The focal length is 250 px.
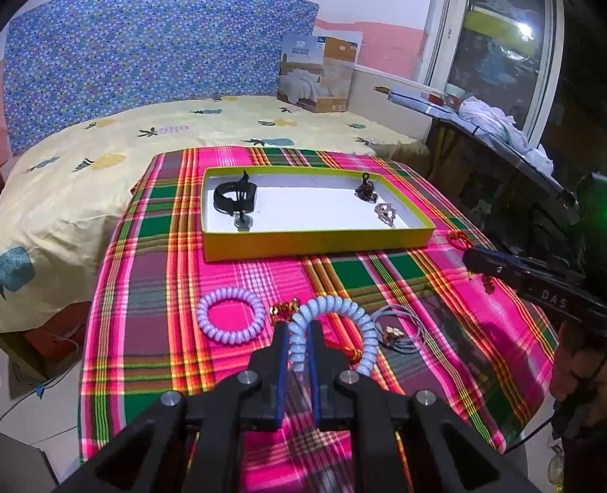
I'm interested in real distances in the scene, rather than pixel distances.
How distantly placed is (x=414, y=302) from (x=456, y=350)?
0.068 m

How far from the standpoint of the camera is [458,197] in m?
1.254

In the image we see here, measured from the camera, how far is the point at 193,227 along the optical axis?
25.6cm

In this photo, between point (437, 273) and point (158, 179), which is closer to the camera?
point (437, 273)

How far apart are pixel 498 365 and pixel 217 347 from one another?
10.67 inches

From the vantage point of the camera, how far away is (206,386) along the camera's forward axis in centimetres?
13.6

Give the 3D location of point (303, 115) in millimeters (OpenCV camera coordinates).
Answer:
(5, -722, 1243)

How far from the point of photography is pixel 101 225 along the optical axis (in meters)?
0.365

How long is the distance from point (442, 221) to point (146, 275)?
443 millimetres

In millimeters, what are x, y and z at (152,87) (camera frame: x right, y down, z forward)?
(-789, -868, 953)

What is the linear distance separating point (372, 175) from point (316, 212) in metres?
0.144

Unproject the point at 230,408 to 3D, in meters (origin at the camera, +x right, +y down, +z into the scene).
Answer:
(-0.020, 0.045, 0.057)

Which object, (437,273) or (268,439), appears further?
(437,273)

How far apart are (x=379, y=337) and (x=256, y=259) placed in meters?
0.133

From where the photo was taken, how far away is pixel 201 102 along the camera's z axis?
1156 millimetres

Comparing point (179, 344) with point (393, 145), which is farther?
point (393, 145)

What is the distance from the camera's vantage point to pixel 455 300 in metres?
0.246

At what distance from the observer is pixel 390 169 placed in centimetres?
52.4

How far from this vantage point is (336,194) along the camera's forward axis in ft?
1.222

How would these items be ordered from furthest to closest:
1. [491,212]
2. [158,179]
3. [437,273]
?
[491,212], [158,179], [437,273]

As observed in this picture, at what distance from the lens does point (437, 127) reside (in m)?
1.127

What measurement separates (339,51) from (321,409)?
5.397 ft

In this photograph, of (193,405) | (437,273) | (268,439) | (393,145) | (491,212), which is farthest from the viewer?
(393,145)
